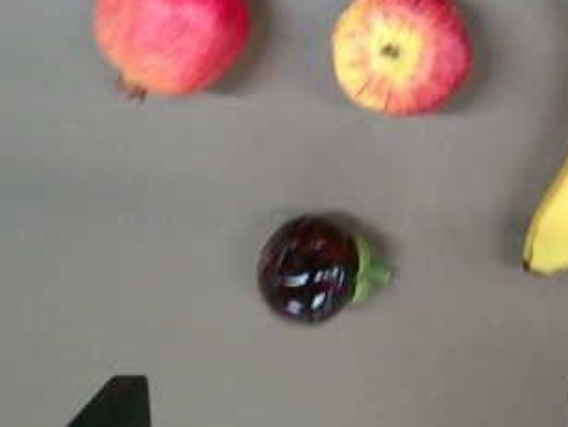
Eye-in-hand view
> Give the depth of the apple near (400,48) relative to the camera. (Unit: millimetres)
339 millimetres
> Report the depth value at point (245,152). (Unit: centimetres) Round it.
45 centimetres
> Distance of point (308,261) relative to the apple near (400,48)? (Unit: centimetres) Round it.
13 centimetres
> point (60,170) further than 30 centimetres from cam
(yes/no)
Yes
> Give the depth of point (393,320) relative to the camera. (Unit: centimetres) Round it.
45 centimetres
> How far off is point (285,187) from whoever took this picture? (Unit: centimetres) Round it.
44 centimetres
